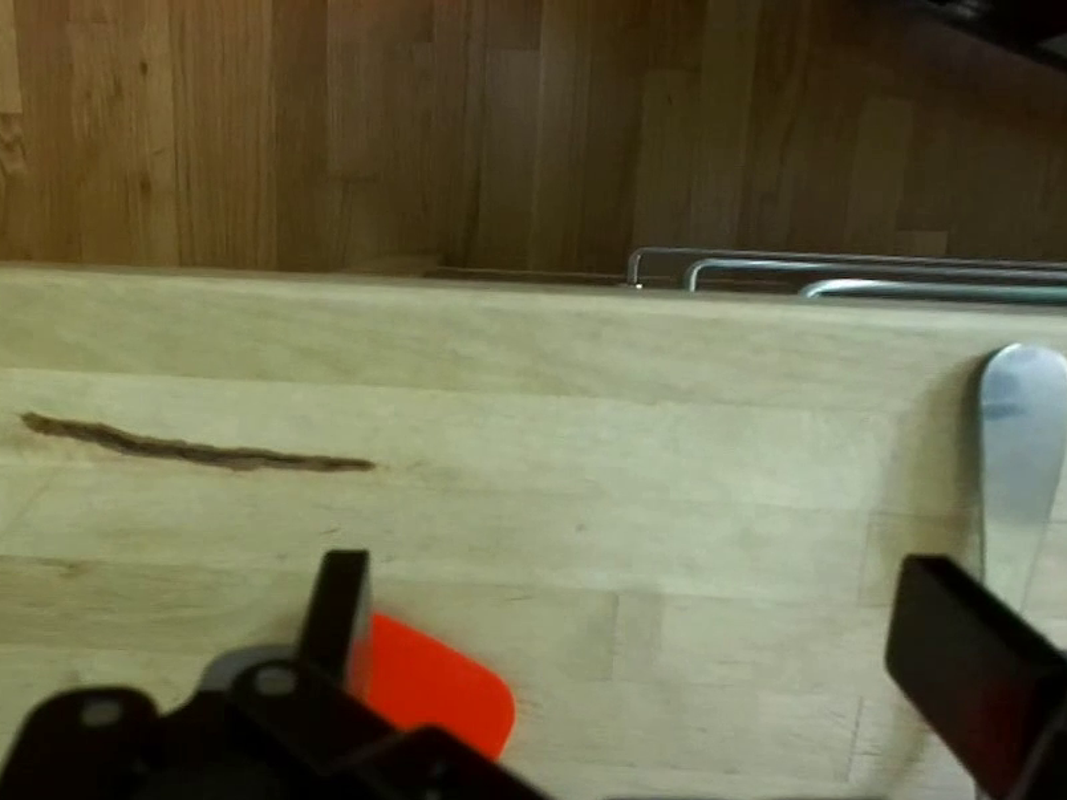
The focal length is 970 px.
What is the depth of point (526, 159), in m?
1.067
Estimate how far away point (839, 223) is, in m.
1.067
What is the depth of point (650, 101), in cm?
104.5
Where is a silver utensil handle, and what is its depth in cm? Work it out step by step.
Pixel: (1023, 411)
Opposite edges: (980, 475), (1059, 478)
Size in pixels = sqrt((1059 - 980)^2 + (478 - 475)^2) = 79 px
Physical size: about 1.7 cm
Distance = focal length * physical size / size in pixels = 970 * 1.7 / 79 = 20.9 cm
